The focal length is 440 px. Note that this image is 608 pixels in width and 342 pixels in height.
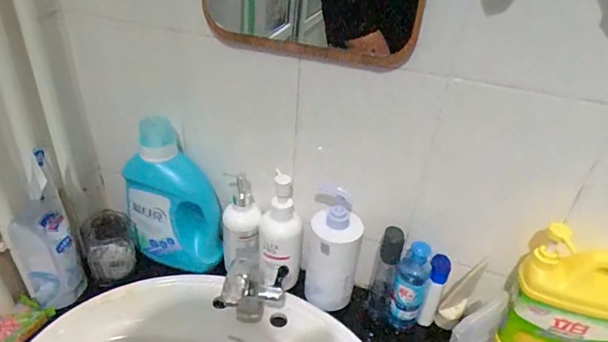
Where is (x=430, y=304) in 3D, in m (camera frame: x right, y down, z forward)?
(0.205, 0.216, 0.710)

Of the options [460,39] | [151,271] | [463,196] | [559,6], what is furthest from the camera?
[151,271]

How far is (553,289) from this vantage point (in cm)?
58.5

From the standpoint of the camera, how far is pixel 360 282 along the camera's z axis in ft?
2.535

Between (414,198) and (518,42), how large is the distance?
0.901 feet

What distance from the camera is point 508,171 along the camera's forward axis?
612mm

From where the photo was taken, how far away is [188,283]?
0.755m

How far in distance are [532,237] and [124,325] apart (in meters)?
0.628

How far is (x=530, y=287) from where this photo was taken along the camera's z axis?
0.599 metres

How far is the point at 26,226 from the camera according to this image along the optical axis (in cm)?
64.5

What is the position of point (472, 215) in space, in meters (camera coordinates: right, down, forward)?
(0.253, 0.067, 0.661)

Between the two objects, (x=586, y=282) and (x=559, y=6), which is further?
(x=586, y=282)

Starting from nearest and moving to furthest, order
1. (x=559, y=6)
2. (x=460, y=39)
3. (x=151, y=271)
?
(x=559, y=6)
(x=460, y=39)
(x=151, y=271)

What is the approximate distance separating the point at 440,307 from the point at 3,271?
0.688 meters

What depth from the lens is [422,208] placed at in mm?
689

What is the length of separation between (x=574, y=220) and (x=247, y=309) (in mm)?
495

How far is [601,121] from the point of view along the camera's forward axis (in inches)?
20.51

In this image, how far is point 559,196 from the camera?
593mm

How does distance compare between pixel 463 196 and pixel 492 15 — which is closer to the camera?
pixel 492 15

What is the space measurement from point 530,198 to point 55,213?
0.699 m

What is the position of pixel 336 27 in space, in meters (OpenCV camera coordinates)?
(0.076, -0.333, 1.028)

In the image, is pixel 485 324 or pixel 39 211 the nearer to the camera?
pixel 485 324

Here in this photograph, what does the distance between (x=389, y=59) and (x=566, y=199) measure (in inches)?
11.90
